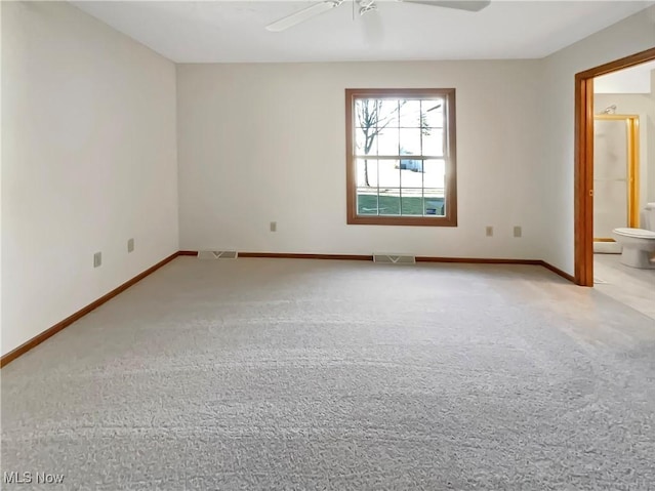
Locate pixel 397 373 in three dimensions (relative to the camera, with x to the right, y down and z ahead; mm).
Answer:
(377, 692, 2304)

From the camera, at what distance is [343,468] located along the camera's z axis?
1.57 meters

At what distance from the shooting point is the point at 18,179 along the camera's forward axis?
2.58 meters

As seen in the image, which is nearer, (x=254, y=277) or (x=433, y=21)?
(x=433, y=21)

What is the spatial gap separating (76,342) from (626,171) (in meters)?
6.52

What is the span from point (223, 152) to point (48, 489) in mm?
4257

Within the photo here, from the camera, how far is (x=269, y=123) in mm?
5138

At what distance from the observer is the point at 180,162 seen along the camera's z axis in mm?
5272

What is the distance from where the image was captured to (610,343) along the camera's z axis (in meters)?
2.70

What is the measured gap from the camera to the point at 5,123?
2469 millimetres

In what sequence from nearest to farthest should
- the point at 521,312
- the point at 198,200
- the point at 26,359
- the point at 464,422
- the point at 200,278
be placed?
the point at 464,422, the point at 26,359, the point at 521,312, the point at 200,278, the point at 198,200

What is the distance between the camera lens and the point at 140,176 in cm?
431

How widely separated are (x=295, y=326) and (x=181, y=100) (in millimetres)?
3536

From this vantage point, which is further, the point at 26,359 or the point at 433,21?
the point at 433,21

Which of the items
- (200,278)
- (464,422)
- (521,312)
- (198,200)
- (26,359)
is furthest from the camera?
(198,200)

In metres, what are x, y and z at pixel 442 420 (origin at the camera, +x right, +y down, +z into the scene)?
(0.50, 0.77, 1.87)

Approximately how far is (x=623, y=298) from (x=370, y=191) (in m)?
2.80

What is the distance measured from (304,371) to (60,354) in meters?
1.52

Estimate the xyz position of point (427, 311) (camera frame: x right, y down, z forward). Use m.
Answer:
(0.78, 0.51, 3.33)

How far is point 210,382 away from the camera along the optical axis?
7.28 ft

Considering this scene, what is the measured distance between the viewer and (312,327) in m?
2.99

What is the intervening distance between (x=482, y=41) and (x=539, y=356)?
3032 millimetres

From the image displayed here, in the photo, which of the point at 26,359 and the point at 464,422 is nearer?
the point at 464,422
